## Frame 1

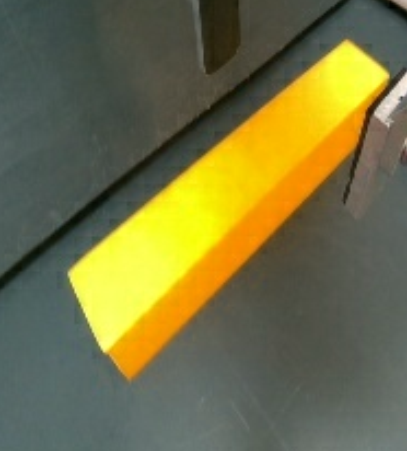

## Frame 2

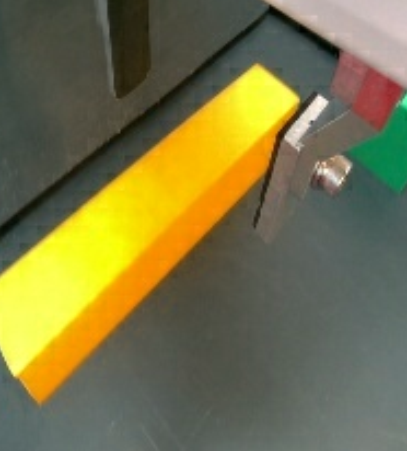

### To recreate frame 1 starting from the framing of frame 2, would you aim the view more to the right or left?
left

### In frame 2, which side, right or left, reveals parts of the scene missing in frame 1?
right

